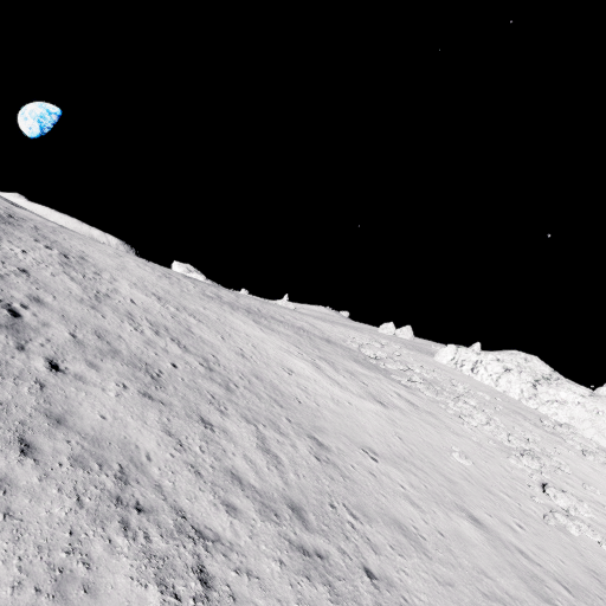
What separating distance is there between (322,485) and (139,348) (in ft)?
26.6

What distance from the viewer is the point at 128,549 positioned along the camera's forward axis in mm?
6444

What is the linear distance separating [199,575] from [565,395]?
120 ft

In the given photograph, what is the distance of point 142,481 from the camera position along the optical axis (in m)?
8.07

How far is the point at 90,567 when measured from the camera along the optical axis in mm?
5868

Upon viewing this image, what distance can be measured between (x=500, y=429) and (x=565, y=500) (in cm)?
652

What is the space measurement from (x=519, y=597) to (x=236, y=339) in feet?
53.5

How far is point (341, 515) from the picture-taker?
411 inches

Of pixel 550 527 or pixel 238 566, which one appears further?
pixel 550 527

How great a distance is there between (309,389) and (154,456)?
10.6 meters

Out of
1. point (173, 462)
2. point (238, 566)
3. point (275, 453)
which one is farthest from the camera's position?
point (275, 453)

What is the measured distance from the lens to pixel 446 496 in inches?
570

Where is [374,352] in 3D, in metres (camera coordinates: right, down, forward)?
(6.20, 4.32, 32.01)

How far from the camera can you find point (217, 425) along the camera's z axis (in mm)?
11701

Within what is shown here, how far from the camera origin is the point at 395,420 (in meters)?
19.8

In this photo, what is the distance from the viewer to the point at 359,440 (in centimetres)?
1571

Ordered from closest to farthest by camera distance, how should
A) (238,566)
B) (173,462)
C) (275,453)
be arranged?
(238,566), (173,462), (275,453)

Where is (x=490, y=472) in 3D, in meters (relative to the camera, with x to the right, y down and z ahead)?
(9.49, 8.63, 18.46)

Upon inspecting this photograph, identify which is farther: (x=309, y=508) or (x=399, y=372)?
(x=399, y=372)

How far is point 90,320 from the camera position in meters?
14.4

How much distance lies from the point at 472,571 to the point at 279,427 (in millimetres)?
7328

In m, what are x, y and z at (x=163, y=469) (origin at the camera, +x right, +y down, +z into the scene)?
(-3.11, 3.79, 8.74)

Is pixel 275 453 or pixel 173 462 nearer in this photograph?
pixel 173 462
